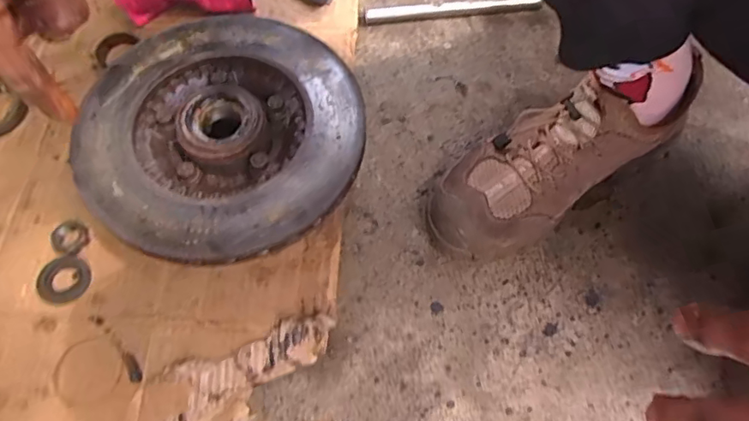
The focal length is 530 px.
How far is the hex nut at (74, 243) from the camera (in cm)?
49.2
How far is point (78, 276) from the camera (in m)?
0.476
